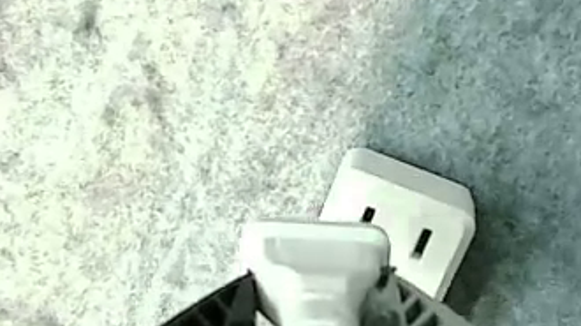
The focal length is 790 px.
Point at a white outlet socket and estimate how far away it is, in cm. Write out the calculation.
Location: (400, 224)
Opposite edges: (331, 185), (464, 249)
Size in pixels = sqrt((464 - 331)**2 + (249 - 185)**2) = 148 px
True size ~ 2.9 cm
Distance = focal length * true size / size in pixels = 790 * 2.9 / 148 = 15.5 cm
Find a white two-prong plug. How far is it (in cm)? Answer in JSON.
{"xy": [316, 277], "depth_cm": 12.7}
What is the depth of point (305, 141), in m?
0.18
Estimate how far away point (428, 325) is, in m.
0.12
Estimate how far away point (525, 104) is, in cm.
16.9
